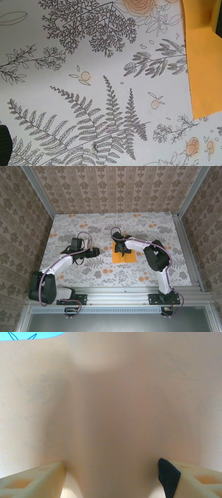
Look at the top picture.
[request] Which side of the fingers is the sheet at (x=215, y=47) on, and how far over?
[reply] 0.11 m right.
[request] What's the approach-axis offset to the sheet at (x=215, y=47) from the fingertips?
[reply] 0.16 m.
